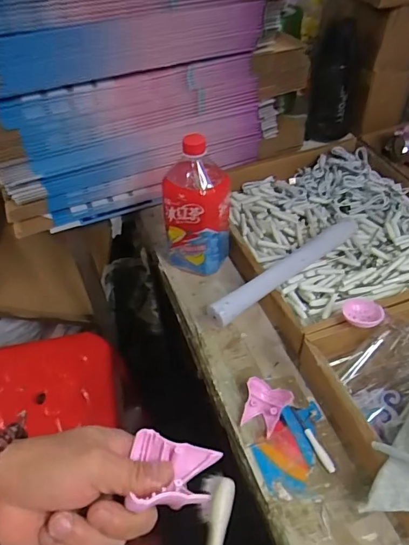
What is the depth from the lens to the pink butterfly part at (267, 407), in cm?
52.2
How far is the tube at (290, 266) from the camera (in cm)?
62.0
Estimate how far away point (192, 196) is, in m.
0.600
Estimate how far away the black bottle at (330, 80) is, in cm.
88.6
